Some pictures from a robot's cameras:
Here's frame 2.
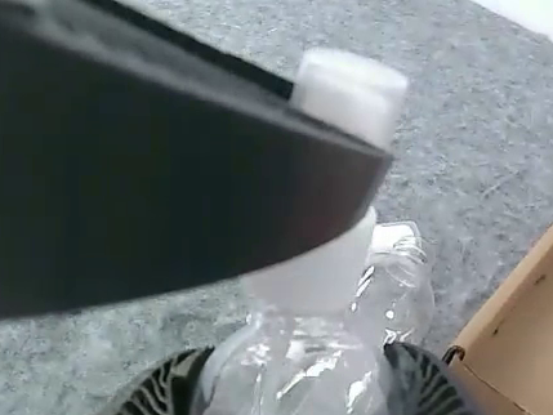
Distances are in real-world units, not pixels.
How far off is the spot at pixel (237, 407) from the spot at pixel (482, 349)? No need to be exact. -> Approx. 17 cm.
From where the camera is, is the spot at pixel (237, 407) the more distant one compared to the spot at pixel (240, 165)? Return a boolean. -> True
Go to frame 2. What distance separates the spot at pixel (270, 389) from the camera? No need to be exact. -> Approx. 11 cm.
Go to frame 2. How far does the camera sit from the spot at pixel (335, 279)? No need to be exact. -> Approx. 11 cm.
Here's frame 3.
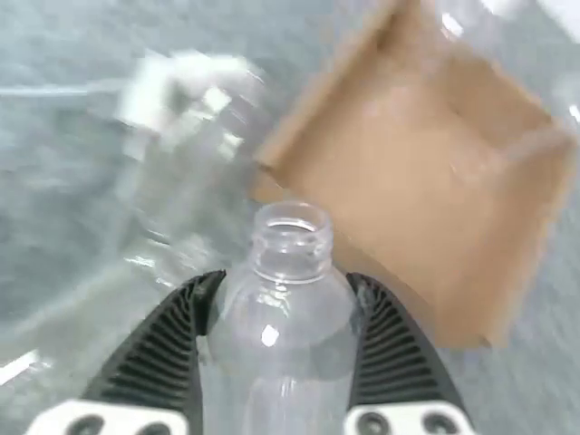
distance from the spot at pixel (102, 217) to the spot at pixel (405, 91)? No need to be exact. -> Approx. 23 cm.
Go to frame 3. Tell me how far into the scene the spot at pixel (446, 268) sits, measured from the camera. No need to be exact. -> Approx. 29 cm.
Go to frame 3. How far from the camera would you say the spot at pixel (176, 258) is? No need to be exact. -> Approx. 24 cm.
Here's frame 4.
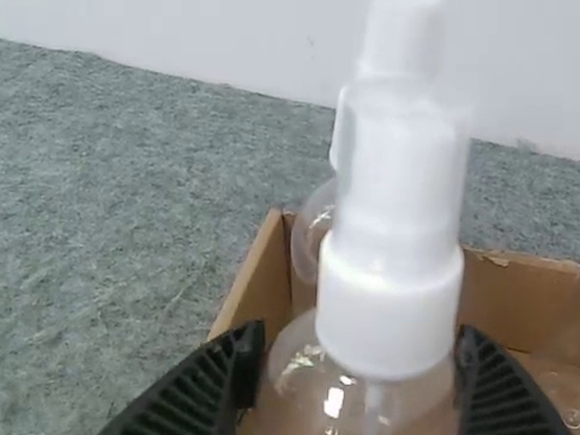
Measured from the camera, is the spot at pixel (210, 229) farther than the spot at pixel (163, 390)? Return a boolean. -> True
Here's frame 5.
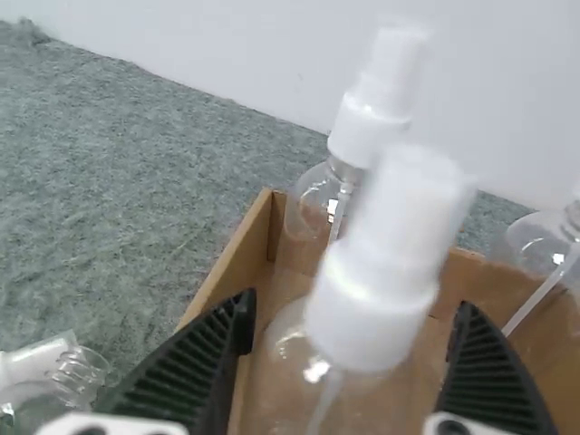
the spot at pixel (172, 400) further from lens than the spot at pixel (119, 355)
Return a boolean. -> False
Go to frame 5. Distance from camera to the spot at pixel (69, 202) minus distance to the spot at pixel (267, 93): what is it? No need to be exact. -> Approx. -12 cm.
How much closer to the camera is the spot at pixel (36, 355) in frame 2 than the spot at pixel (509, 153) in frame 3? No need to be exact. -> 8 cm.
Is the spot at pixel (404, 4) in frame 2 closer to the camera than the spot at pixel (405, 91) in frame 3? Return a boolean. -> False
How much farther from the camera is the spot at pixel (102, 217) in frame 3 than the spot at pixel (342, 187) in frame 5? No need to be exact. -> 8 cm.
